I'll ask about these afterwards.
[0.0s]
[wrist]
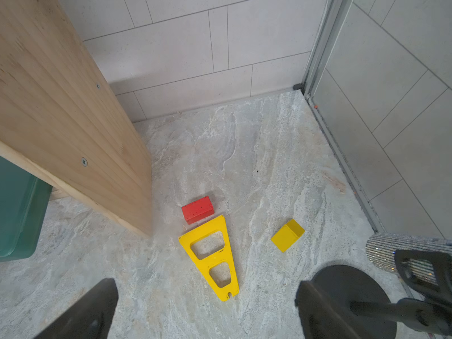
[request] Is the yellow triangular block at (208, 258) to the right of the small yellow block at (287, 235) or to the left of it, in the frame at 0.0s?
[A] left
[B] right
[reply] A
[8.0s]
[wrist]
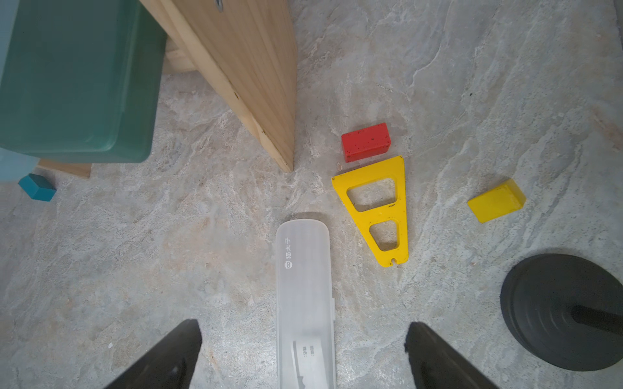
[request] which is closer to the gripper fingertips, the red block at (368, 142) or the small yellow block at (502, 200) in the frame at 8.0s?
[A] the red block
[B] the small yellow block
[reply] A
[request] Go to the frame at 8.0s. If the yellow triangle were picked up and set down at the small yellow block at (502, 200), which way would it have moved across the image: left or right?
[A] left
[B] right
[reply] B
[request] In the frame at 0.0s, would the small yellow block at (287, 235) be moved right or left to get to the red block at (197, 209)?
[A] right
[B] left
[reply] B
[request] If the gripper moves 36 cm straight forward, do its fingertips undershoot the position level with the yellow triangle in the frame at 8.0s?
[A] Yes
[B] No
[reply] B
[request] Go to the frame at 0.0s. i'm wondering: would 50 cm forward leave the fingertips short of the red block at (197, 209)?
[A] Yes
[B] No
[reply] B
